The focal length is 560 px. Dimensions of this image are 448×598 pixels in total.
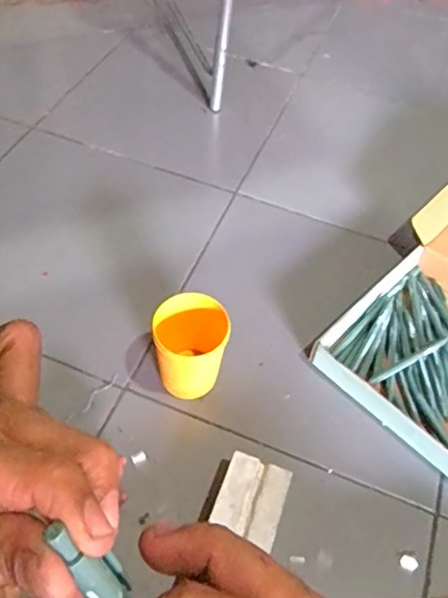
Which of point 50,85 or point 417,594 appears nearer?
point 417,594

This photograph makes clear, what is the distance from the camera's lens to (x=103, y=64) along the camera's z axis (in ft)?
3.58

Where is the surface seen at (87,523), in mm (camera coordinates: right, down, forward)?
(-38, 62, 158)

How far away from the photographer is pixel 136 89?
1.06 meters

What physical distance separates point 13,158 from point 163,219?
28.4cm

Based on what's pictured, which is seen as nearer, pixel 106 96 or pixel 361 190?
pixel 361 190

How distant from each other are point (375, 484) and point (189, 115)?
710 mm

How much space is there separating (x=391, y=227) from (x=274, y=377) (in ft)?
1.12

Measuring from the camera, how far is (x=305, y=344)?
2.484 ft

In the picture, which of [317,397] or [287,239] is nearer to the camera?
[317,397]

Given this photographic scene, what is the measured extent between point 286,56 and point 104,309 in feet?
2.28

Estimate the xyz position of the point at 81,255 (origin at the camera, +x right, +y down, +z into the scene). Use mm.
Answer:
(-214, -65, 834)

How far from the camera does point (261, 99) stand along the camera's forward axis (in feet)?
3.49

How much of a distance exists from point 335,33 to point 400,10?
0.607ft

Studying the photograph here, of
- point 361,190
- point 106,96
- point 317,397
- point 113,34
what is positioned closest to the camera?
point 317,397

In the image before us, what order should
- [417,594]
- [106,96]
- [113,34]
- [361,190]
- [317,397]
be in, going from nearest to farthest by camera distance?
[417,594]
[317,397]
[361,190]
[106,96]
[113,34]

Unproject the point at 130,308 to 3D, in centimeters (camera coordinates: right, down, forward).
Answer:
(-13.1, 1.2, 78.2)

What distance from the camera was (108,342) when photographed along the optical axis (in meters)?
0.75

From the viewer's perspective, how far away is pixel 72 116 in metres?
1.01

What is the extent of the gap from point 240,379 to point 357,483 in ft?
0.62

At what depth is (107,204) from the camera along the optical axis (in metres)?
0.89

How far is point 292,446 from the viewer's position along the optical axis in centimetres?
70.2

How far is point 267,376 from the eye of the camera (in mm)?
742
